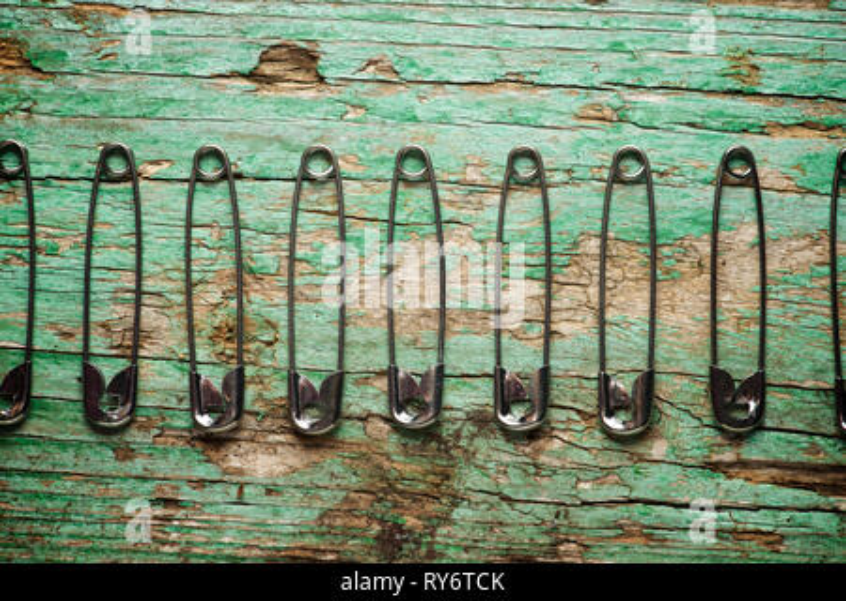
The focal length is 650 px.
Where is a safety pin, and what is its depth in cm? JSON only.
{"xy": [299, 382], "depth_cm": 8.5}
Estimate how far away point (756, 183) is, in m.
0.085
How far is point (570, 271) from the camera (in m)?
0.087
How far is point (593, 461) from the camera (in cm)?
8.6
